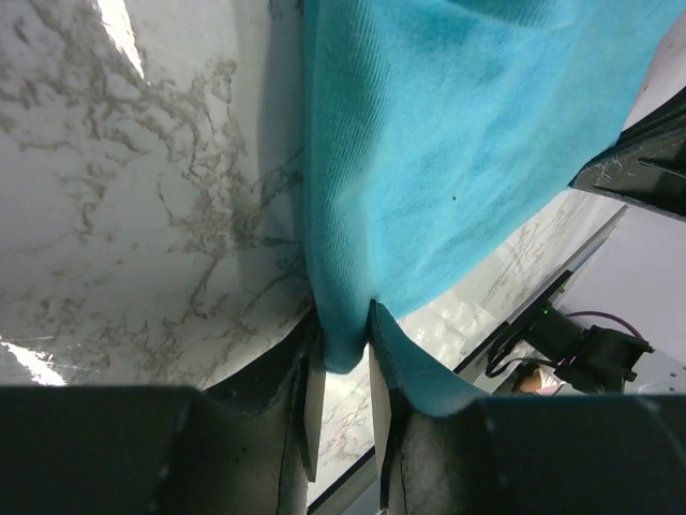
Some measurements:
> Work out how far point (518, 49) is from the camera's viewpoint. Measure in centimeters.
It's 12.0 centimeters away.
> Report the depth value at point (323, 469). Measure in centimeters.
That's 30.3 centimeters.
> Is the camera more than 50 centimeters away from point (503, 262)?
No.
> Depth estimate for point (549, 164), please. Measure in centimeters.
I'd say 19.6 centimeters.
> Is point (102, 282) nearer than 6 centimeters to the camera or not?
No.
